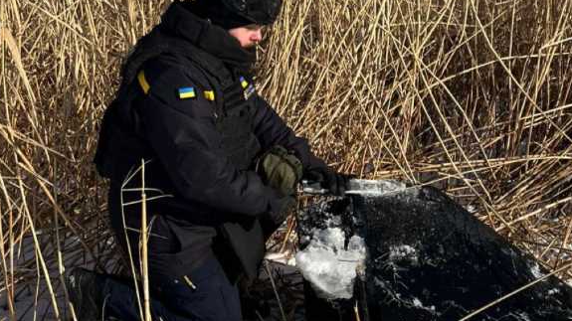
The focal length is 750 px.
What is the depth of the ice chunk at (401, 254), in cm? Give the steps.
Opposite edges: (388, 253), (418, 254)
Real size ≈ 7.5 cm
Size in pixels = √((418 − 388)² + (254 − 253)²) = 30 px
Depth = focal length × real size / size in pixels = 750 × 7.5 / 30 = 187.5 cm
